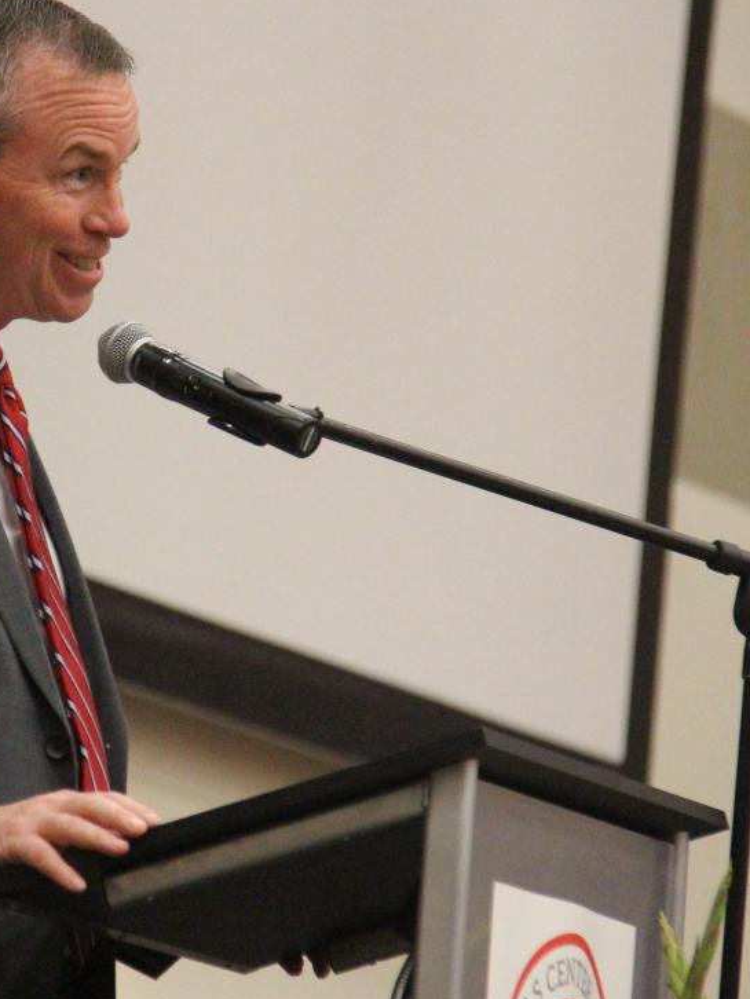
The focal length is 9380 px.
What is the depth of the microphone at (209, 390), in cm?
709.8
